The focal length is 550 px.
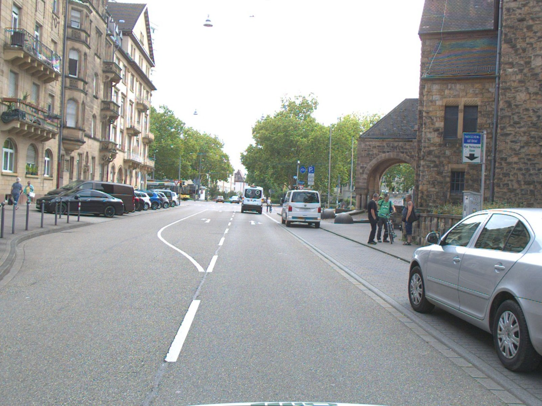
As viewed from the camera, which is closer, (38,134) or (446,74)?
(446,74)

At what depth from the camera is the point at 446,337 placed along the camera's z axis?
6180mm

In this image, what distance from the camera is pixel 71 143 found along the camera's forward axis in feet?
135

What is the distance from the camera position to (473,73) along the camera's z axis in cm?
2431

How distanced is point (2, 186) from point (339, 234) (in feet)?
62.2

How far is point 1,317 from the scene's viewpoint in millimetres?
6397

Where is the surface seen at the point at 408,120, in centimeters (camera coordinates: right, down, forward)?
(1228, -699, 4899)

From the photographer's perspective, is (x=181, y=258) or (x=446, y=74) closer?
(x=181, y=258)

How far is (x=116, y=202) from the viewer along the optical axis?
101ft

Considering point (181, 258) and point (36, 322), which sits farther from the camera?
point (181, 258)

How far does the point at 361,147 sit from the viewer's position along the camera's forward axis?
1927 inches

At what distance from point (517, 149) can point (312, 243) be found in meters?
9.41

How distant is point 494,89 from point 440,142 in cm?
308

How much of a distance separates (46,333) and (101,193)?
83.7 ft

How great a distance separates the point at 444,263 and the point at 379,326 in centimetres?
109

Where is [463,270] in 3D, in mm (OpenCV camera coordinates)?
(2159, 722, 6146)

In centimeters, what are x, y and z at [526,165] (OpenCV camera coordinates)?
(990, -140, 2132)

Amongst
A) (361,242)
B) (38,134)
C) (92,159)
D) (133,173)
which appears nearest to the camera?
(361,242)

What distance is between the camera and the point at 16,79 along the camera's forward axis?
31569 millimetres

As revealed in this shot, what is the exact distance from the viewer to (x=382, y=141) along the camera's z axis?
158 feet

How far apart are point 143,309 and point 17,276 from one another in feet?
12.0

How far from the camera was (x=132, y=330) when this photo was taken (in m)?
5.89

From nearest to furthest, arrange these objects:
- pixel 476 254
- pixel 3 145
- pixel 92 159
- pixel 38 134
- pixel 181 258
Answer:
1. pixel 476 254
2. pixel 181 258
3. pixel 3 145
4. pixel 38 134
5. pixel 92 159
